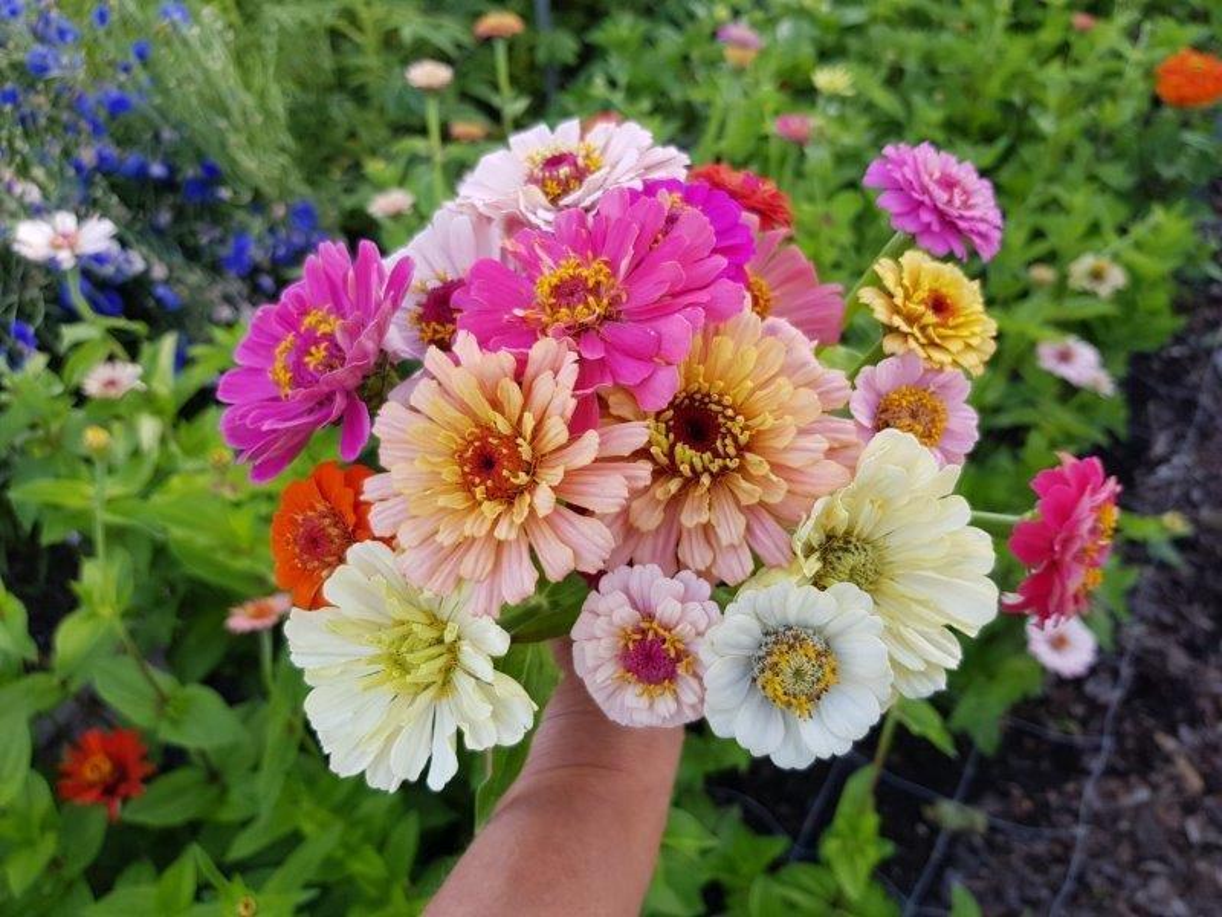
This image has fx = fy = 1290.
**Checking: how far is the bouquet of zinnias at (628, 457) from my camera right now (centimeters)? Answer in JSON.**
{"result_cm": 42.5}

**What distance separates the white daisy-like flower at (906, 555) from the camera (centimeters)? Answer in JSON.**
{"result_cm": 42.7}

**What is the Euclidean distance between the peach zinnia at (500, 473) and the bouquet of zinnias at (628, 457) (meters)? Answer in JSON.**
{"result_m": 0.043}

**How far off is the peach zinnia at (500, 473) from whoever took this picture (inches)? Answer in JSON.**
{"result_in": 16.3}

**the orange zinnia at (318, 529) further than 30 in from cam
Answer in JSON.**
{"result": false}

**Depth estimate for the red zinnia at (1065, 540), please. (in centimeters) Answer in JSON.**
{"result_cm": 44.8}

